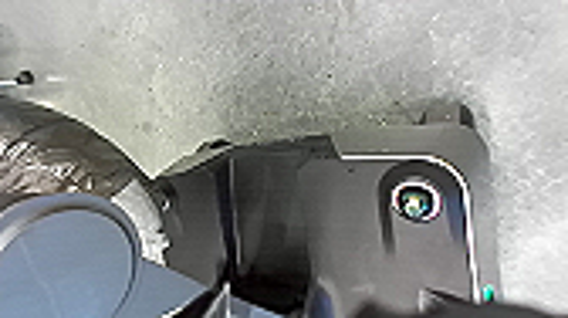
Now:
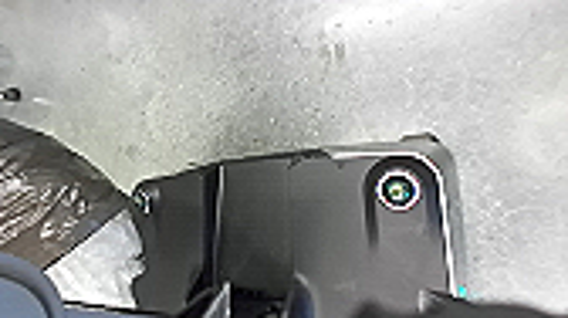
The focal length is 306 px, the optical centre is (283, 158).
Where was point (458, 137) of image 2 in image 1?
[496, 97]
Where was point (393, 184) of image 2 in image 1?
[410, 195]
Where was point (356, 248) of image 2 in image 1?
[373, 255]
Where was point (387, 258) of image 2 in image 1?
[406, 267]
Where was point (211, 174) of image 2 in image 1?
[221, 168]
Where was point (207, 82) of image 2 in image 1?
[207, 51]
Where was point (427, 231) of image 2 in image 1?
[449, 242]
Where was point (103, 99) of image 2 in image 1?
[109, 77]
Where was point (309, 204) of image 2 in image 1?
[321, 208]
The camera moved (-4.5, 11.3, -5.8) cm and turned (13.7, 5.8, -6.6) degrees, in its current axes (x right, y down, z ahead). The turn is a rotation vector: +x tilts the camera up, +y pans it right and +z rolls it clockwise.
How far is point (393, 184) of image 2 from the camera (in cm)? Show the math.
In image 1: (410, 195)
Lens distortion: small
With the camera's turn undone = (410, 195) rotated by (-13.7, -5.8, 6.6) degrees = (372, 283)
Disparity in y = 283 - 184 = 99 px
Pixels from centre = 283 - 158 = 125 px
Depth = (focal length * move down - pixels from centre * move ahead) / disparity = (306 * 11.3 - 125 * (-5.8)) / 99 = (3457.8 - (-725)) / 99 = 4182.8 / 99 = 42.3 cm
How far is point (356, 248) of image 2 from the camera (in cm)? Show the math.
In image 1: (373, 255)
Lens distortion: small
With the camera's turn undone = (373, 255) rotated by (-13.7, -5.8, 6.6) degrees = (331, 350)
Disparity in y = 350 - 248 = 102 px
Pixels from centre = 350 - 158 = 192 px
Depth = (focal length * move down - pixels from centre * move ahead) / disparity = (306 * 11.3 - 192 * (-5.8)) / 102 = (3457.8 - (-1113.6)) / 102 = 4571.4 / 102 = 44.8 cm
